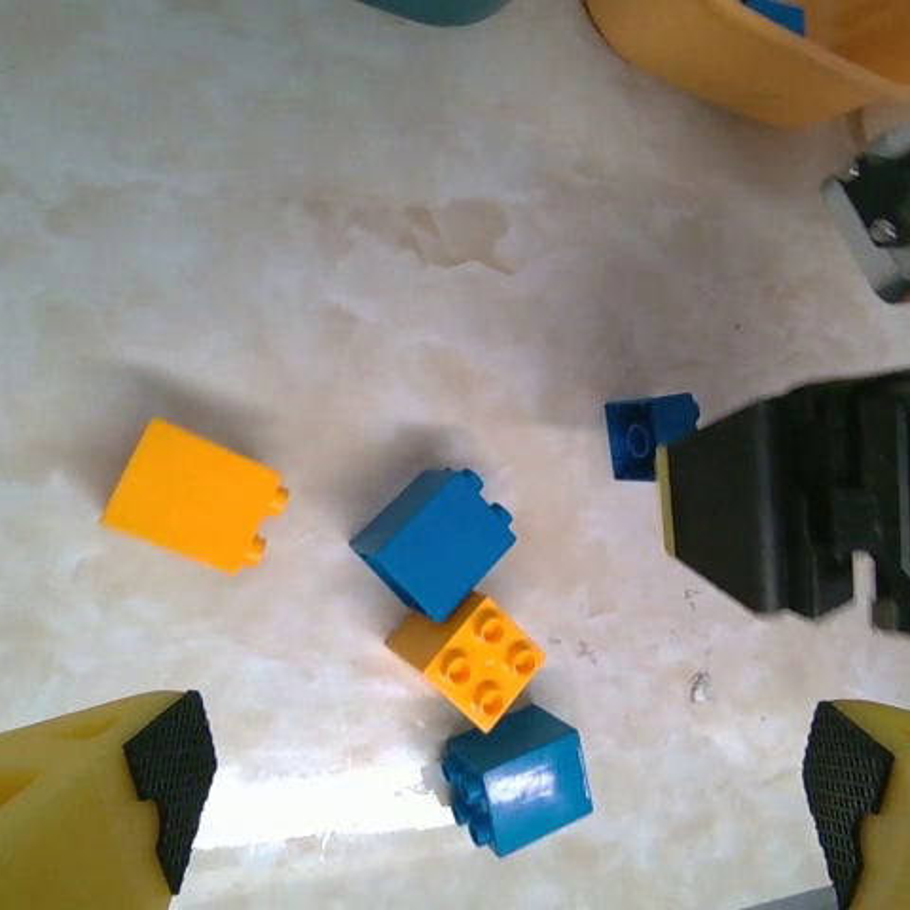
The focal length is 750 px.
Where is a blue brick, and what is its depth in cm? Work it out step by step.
Location: (518, 776)
Edge pixels: (452, 807), (582, 753)
Size in pixels = sqrt((582 - 452)**2 + (807 - 753)**2) = 141 px
True size ~ 5.1 cm
Distance = focal length * true size / size in pixels = 750 * 5.1 / 141 = 27.1 cm
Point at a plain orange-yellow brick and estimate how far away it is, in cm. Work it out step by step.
Location: (480, 658)
Edge pixels: (436, 687), (503, 612)
Size in pixels = sqrt((503 - 436)**2 + (687 - 612)**2) = 101 px
True size ~ 3.1 cm
Distance = focal length * true size / size in pixels = 750 * 3.1 / 101 = 23.0 cm
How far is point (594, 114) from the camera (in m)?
0.299
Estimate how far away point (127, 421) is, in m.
0.225
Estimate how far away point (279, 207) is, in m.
0.245
